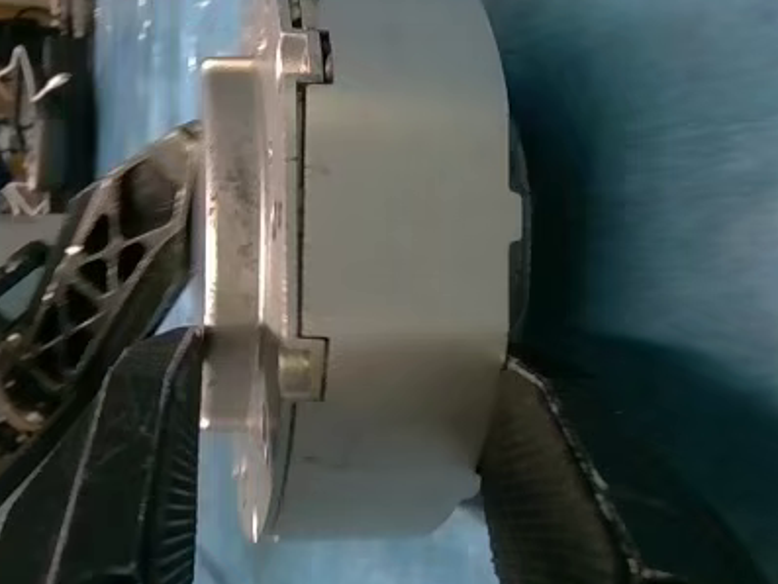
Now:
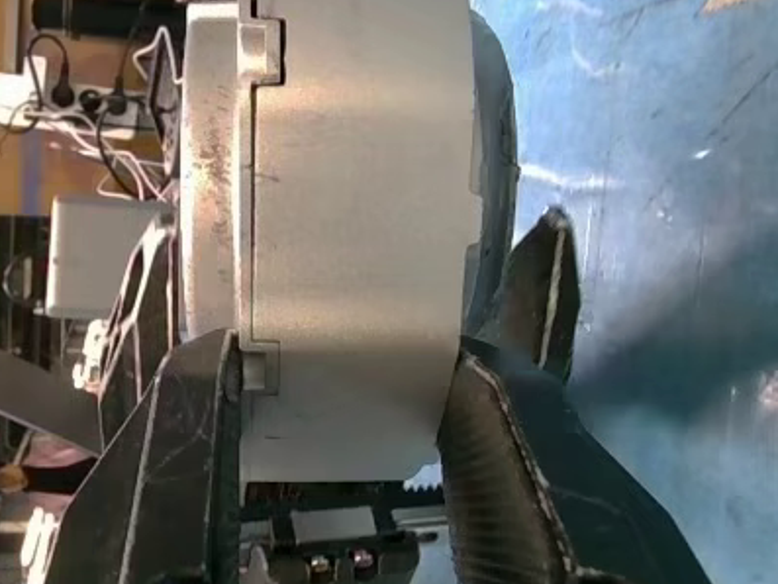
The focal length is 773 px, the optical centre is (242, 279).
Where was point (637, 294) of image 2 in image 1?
hidden
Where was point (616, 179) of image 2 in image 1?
hidden
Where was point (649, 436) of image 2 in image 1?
hidden
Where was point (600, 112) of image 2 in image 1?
hidden
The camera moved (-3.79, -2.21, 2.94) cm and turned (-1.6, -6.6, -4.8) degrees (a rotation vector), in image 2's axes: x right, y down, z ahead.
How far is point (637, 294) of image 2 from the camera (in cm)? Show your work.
Match in image 1: hidden, so can't triangulate
Estimated depth ≈ 14.9 cm
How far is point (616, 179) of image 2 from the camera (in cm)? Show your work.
Match in image 1: hidden, so can't triangulate
Estimated depth ≈ 15.9 cm
